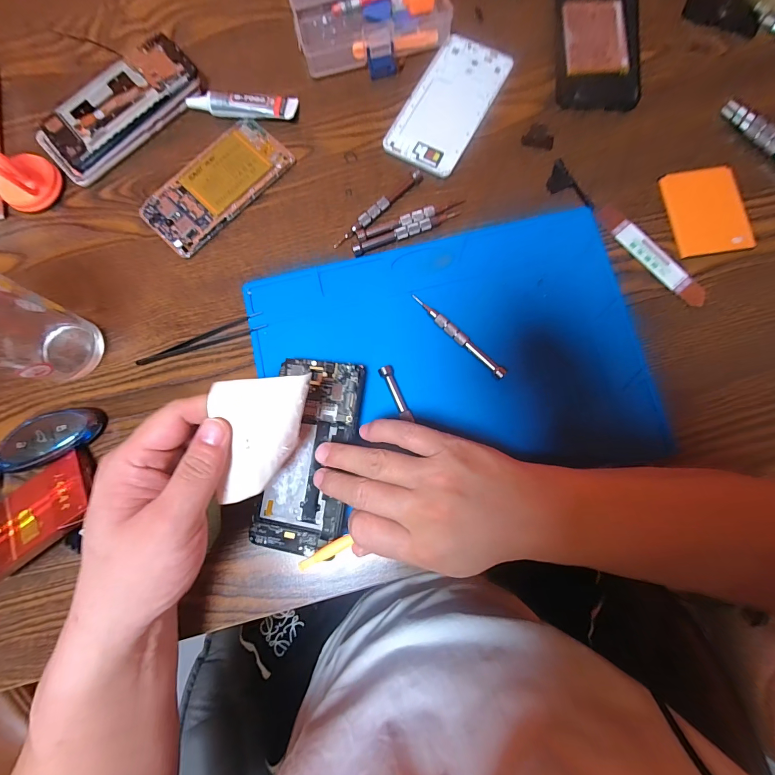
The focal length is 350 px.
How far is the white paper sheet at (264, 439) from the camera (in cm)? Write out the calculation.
Opposite edges: (254, 378), (254, 496)
Actual size ≈ 7.5 cm
Apparent size = 496 − 378 = 118 px
Depth = focal length × actual size / apparent size = 350 × 7.5 / 118 = 22.2 cm
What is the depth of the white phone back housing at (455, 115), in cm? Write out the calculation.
Opposite edges: (484, 44), (412, 165)
Actual size ≈ 13.6 cm
Apparent size = √((484 − 412)² + (165 − 44)²) = 141 px
Depth = focal length × actual size / apparent size = 350 × 13.6 / 141 = 33.8 cm
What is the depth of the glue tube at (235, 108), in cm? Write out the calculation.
Opposite edges: (185, 102), (298, 110)
Actual size ≈ 11.0 cm
Apparent size = √((298 − 185)² + (110 − 102)²) = 113 px
Depth = focal length × actual size / apparent size = 350 × 11.0 / 113 = 34.1 cm
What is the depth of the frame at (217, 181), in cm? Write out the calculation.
Opposite edges: (159, 237), (272, 136)
Actual size ≈ 14.3 cm
Apparent size = √((272 − 159)² + (237 − 136)²) = 152 px
Depth = focal length × actual size / apparent size = 350 × 14.3 / 152 = 32.9 cm
